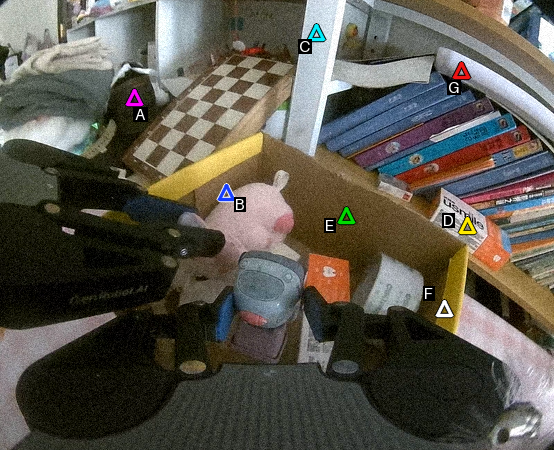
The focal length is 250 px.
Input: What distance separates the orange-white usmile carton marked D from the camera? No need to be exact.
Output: Estimated at 27 centimeters.
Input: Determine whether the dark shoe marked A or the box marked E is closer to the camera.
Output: Going with the box.
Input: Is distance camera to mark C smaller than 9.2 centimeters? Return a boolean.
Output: False
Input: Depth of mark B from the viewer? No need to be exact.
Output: Around 27 centimeters.
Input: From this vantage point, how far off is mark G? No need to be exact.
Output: About 16 centimeters from the camera.
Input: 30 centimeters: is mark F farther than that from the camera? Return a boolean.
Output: False
